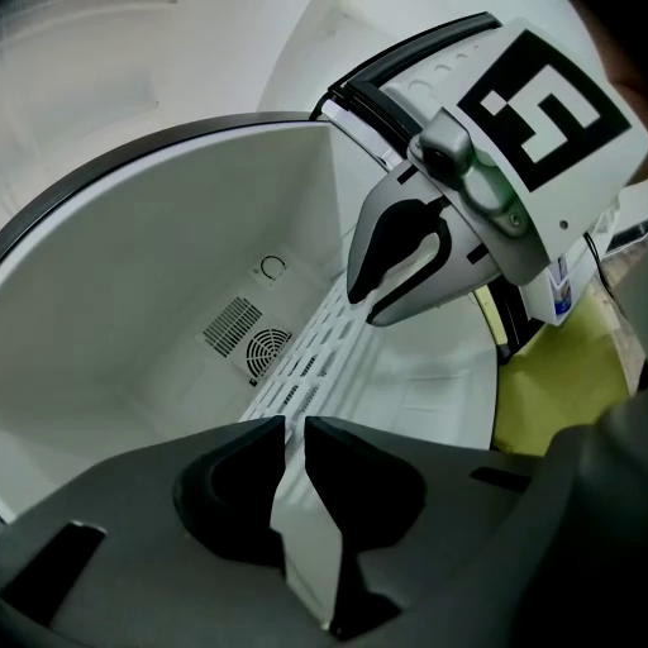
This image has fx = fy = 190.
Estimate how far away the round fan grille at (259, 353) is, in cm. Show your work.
Physical size ≈ 7.4 cm
Edges: (249, 369), (277, 329)
Size in the image = √((277 - 249)² + (369 - 329)²) = 49 px
Distance from the camera = focal length · physical size / size in the image = 190 · 7.4 / 49 = 28.7 cm
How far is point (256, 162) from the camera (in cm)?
12.7
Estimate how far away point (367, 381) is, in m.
0.346
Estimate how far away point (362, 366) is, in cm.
35.0
